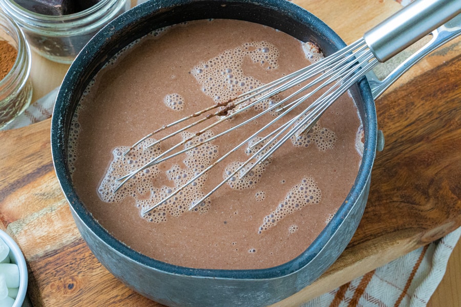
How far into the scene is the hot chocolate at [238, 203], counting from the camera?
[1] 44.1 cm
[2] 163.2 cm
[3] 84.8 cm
1
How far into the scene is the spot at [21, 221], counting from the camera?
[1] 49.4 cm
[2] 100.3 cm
1
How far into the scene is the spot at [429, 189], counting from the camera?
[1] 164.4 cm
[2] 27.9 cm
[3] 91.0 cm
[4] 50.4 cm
4
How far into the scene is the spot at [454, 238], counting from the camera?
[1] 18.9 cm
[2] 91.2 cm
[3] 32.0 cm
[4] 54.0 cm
4
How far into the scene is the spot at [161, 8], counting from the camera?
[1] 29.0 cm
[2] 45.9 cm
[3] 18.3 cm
2
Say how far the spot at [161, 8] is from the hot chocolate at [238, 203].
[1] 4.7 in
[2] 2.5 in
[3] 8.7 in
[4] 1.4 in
1
